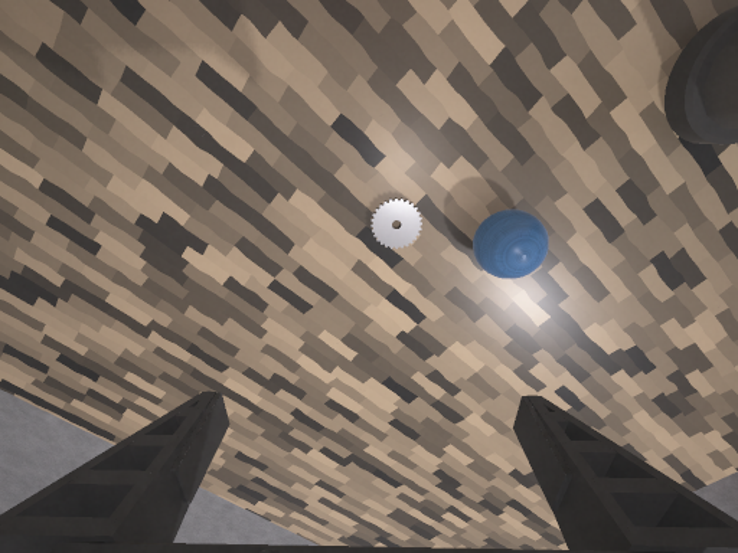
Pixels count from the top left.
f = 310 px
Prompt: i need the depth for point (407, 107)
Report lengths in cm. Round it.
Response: approximately 24 cm

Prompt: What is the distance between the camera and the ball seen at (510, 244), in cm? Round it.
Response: approximately 23 cm

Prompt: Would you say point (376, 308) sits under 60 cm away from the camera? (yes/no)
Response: yes

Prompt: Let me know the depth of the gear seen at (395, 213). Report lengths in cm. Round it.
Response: approximately 27 cm

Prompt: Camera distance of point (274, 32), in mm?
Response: approximately 223 mm

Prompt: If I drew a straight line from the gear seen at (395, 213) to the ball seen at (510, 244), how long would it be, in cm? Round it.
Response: approximately 9 cm

